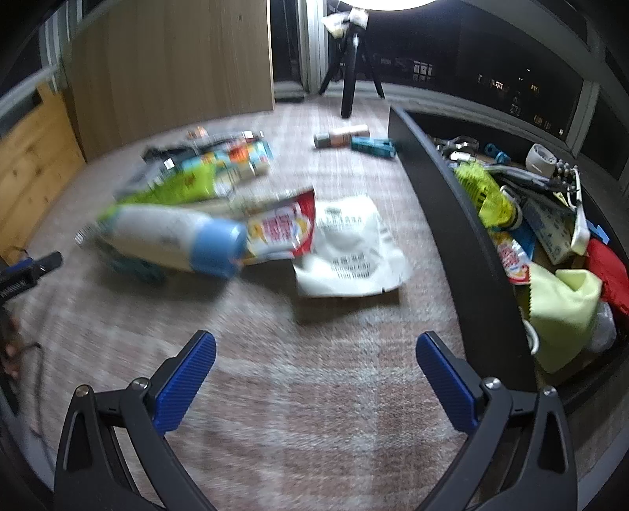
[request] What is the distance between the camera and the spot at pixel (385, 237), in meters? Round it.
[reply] The depth is 0.18 m.
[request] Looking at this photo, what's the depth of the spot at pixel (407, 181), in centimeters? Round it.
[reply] 23 cm or so.
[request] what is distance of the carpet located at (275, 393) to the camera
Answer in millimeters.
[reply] Looks like 125 mm.
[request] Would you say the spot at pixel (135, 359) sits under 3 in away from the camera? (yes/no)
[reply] No
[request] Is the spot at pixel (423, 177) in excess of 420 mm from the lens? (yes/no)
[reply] No
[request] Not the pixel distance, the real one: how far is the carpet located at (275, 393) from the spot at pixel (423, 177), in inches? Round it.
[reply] It's about 8 in.
